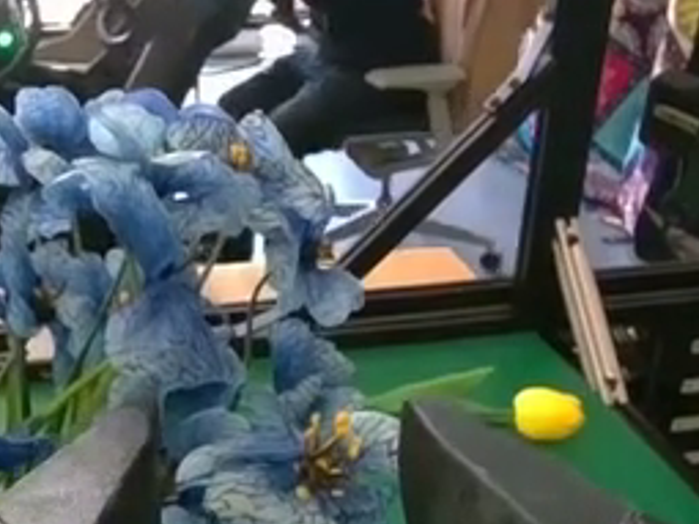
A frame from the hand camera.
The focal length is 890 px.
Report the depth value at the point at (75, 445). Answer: 86 mm
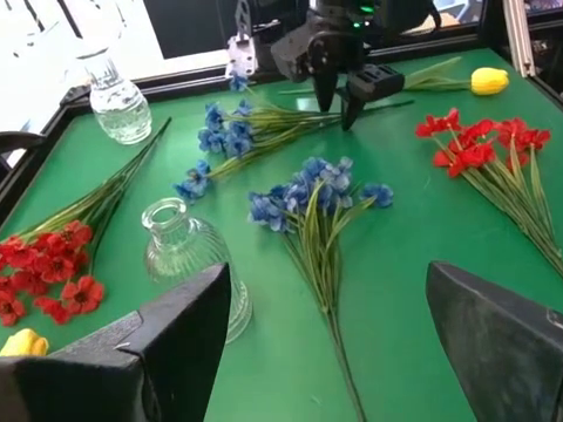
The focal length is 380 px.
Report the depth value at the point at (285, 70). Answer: 426 mm
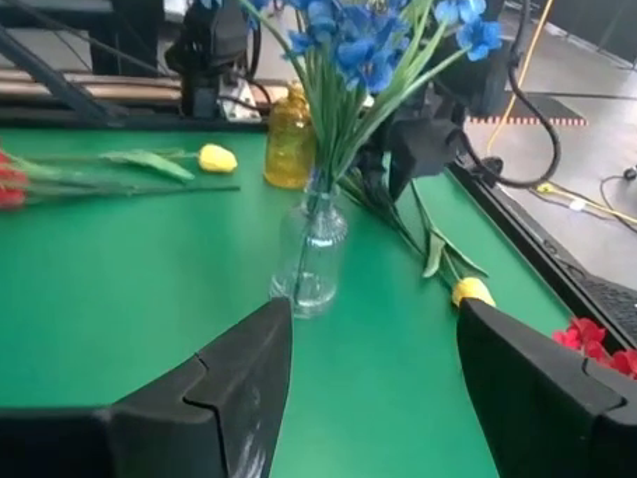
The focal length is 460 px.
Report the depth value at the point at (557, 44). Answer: 5346 mm
